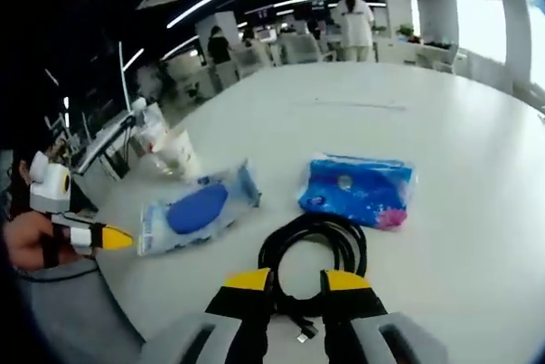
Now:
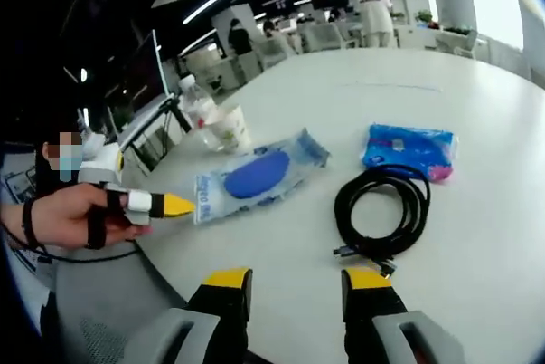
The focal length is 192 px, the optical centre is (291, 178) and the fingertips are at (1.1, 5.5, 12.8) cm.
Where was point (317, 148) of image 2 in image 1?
[251, 186]
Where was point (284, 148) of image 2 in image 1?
[224, 181]
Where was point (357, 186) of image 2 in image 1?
[287, 235]
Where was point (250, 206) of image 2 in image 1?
[184, 244]
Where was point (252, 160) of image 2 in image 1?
[194, 192]
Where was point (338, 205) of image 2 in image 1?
[265, 254]
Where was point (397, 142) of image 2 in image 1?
[344, 179]
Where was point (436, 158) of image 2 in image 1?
[389, 198]
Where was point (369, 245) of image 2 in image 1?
[288, 306]
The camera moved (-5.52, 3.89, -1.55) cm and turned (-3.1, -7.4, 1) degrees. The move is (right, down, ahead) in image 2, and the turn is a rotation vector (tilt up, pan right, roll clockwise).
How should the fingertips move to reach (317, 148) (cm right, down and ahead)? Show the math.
In image 1: (251, 186)
Lens distortion: small
Corrected for the turn = (251, 186) rotated by (3.1, 7.4, -1) degrees = (276, 176)
Disparity in x = 276 - 317 = -41 px
Pixels from centre = 276 - 291 = -15 px
Depth = (focal length · move right - pixels from centre · move ahead) / disparity = (192 · (-5.52) - (-15) · (-1.55)) / (-41) = (-1059.84 - 23.25) / (-41) = -1083.09 / (-41) = 26.4 cm
Right of the camera = (x - centre x) · depth / focal length = (317 - 291) · 26.4 / 192 = 3.6 cm
Down from the camera = (y - centre y) · depth / focal length = (148 - 178) · 26.4 / 192 = -4.1 cm
From the fingertips = (right, down, depth) - fingertips = (3.6, -4.1, 26.4) - (1.1, 5.5, 12.8) = (2.5, -9.6, 13.6) cm
If I closed now, would that point be between the fingertips? no
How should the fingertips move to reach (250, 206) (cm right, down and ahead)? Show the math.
In image 1: (184, 244)
Lens distortion: too large to triangulate
Depth by eye ≈ 25.4 cm
Right of the camera ≈ -5.6 cm
Down from the camera ≈ 3.8 cm
From the fingertips = (right, down, depth) - fingertips = (-5.6, 3.8, 25.4) - (1.1, 5.5, 12.8) = (-6.7, -1.7, 12.6) cm
If I closed now, would that point be between the fingertips? no
